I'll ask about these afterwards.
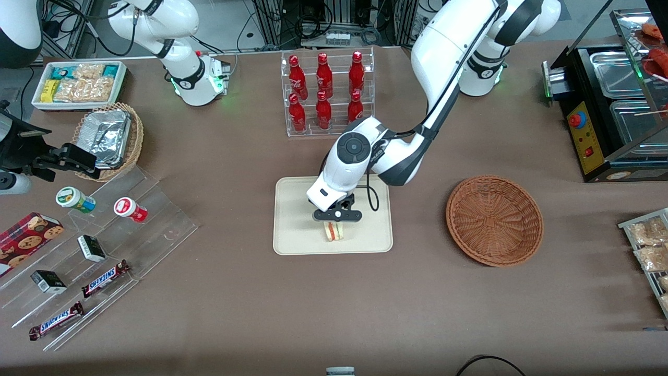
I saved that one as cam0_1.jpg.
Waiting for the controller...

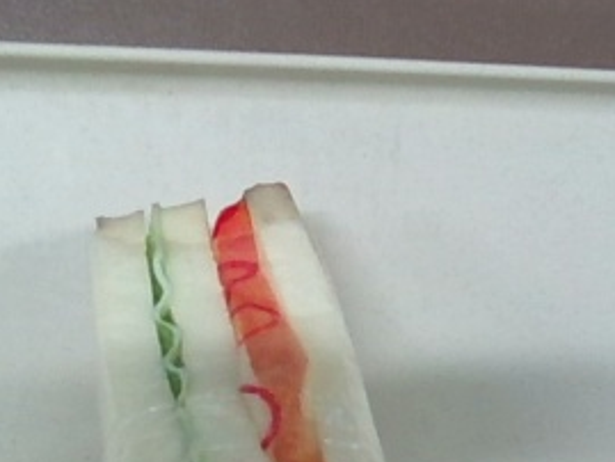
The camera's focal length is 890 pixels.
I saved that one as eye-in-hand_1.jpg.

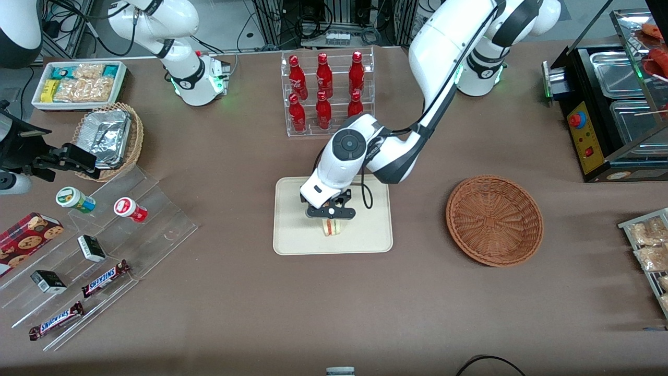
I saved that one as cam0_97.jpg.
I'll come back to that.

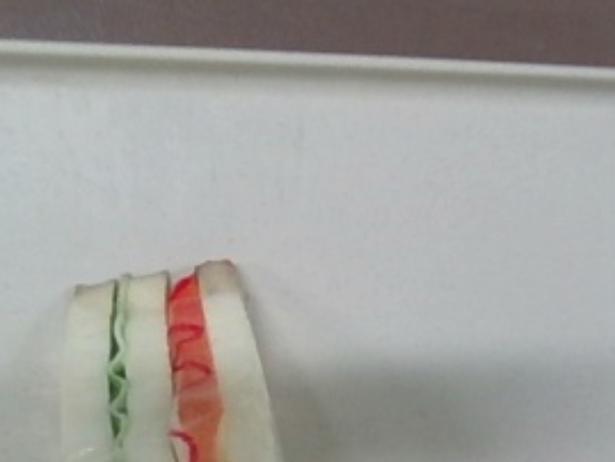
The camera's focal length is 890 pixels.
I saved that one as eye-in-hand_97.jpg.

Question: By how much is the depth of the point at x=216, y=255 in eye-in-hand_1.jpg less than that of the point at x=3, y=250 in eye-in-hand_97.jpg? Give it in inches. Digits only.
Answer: 2.6

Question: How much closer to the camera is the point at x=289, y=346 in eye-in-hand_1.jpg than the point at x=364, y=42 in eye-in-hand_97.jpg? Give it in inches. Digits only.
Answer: 4.0

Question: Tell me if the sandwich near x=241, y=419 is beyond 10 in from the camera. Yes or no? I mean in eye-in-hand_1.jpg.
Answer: no

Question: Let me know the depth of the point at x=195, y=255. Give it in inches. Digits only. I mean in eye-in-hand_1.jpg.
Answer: 7.4

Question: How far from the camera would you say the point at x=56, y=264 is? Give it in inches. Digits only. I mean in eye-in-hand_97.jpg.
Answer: 10.1

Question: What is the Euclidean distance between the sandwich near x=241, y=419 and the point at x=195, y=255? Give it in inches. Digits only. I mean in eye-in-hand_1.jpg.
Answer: 1.7

